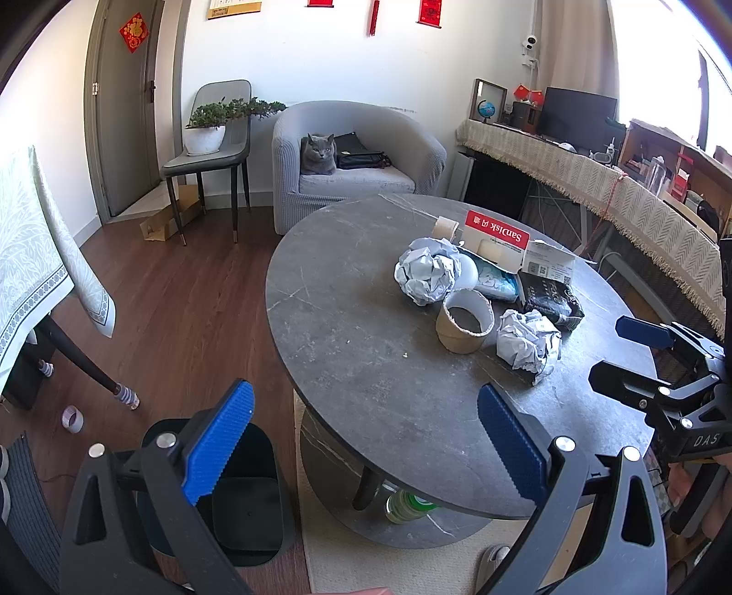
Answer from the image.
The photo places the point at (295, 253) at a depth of two hundred sixty-nine millimetres.
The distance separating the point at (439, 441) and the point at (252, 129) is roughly one thousand six hundred seventy-five millimetres.
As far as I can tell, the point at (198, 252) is one thousand one hundred sixty-nine millimetres from the camera.
